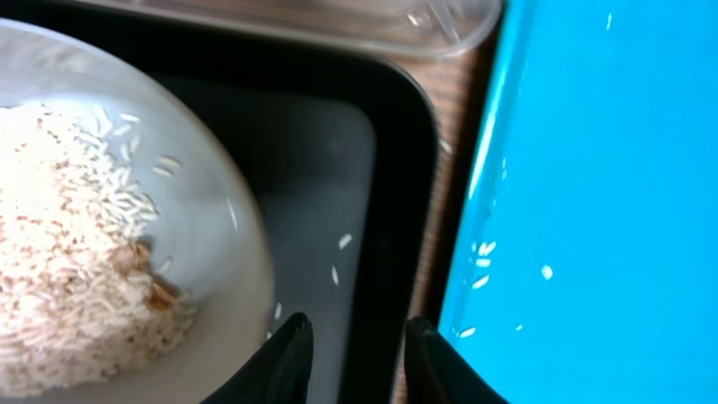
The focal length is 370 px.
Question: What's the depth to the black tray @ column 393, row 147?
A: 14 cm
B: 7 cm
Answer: A

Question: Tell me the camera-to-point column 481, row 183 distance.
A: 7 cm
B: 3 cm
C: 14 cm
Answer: C

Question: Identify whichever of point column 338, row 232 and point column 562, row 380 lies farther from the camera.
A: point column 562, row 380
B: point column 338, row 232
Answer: A

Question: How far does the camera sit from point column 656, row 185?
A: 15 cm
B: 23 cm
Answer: A

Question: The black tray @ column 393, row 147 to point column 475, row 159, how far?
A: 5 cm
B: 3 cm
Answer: B

